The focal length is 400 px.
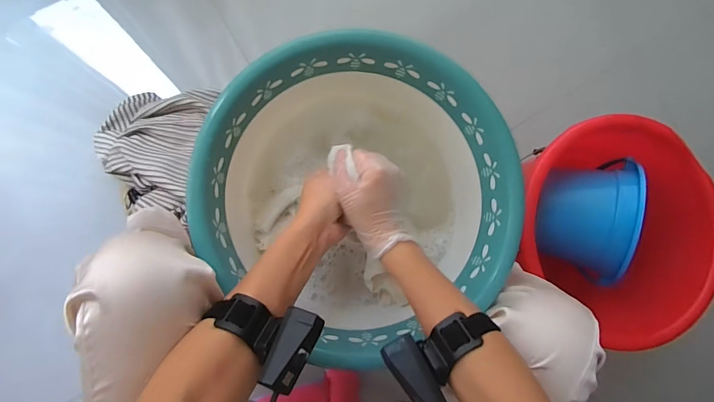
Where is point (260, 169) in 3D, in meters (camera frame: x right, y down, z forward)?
(-0.126, -0.042, 0.525)

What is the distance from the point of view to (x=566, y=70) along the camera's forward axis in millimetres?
2173

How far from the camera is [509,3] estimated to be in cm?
197.5

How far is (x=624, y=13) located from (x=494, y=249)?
6.670ft

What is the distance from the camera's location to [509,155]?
470 millimetres

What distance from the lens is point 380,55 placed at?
1.563 ft

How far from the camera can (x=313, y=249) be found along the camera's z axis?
42.1 cm

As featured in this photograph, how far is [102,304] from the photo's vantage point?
0.319m

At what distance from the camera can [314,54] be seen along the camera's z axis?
0.458 m

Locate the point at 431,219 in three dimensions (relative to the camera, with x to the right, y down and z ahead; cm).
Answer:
(10.3, 2.5, 55.5)

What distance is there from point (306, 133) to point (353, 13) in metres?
1.540

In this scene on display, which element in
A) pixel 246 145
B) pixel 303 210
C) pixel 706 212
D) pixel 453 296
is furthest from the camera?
pixel 706 212

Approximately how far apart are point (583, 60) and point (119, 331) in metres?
2.416

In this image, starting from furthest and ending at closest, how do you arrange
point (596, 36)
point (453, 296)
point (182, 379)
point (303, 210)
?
point (596, 36) > point (303, 210) > point (453, 296) > point (182, 379)

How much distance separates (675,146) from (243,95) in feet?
2.112

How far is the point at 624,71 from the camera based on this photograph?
203.6 centimetres

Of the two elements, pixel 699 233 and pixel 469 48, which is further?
pixel 469 48

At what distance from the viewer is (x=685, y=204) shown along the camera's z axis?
0.625 meters

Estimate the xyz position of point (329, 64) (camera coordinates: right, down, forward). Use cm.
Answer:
(-3.3, -16.1, 47.5)

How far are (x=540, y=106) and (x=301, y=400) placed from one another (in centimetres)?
221.4

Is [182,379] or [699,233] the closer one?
[182,379]

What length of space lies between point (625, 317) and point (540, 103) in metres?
1.911

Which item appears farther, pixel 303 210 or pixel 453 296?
pixel 303 210
